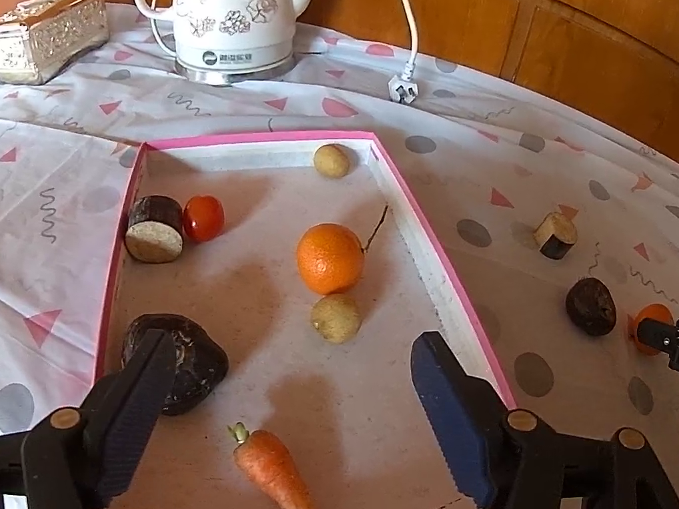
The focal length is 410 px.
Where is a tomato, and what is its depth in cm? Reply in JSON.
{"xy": [203, 217], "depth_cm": 24.5}
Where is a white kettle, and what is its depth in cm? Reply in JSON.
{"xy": [229, 2], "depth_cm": 38.1}
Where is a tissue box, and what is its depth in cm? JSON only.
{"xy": [46, 33], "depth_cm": 42.5}
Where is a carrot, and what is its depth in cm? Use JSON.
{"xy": [281, 486], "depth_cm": 14.2}
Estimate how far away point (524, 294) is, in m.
0.247
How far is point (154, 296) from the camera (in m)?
0.224
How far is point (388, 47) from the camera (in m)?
0.488
